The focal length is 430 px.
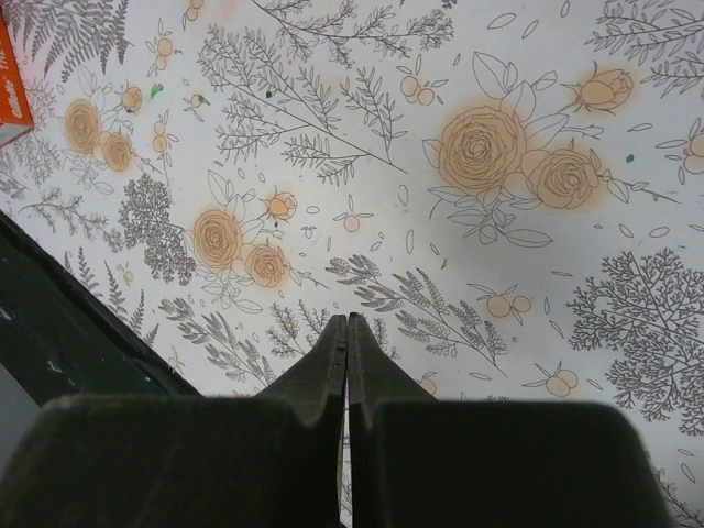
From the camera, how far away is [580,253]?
0.197 metres

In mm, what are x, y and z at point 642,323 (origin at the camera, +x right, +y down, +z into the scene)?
(130, 25, 191)

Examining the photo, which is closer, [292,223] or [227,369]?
[292,223]

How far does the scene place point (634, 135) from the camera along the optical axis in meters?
0.182

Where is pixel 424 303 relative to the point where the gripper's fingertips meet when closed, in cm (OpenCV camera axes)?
(4.0, -0.1, 8.2)

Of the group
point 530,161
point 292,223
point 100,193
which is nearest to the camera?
point 530,161

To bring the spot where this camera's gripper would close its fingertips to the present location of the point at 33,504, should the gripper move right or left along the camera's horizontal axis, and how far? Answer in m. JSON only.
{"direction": "left", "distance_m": 0.020}

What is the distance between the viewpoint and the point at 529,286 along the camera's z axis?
20.8 cm

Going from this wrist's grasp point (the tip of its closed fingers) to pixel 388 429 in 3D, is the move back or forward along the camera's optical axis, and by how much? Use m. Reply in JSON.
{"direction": "back", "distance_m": 0.116}

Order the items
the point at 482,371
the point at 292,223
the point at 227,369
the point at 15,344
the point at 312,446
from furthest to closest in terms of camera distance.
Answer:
the point at 15,344 > the point at 227,369 > the point at 292,223 > the point at 482,371 > the point at 312,446

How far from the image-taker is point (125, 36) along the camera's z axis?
0.952 ft

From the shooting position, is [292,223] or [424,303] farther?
[292,223]

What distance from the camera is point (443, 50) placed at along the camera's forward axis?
20.8cm

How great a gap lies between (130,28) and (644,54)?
0.986 ft

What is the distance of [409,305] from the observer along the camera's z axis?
23.5 centimetres

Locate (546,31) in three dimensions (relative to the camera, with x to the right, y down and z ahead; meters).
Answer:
(0.086, -0.105, 0.189)

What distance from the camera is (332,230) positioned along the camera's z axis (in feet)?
0.811

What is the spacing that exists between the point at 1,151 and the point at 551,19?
42.7cm

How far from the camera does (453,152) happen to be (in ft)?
0.701

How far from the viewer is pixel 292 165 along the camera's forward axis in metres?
0.252

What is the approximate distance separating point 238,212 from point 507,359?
17.9 cm

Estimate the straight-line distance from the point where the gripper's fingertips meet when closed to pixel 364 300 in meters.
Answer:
0.097

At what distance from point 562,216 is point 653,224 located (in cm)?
3.6

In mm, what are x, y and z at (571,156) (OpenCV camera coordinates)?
(98, -50, 193)

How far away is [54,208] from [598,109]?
38.5cm

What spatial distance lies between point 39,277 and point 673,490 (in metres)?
0.471

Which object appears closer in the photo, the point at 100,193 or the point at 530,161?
the point at 530,161
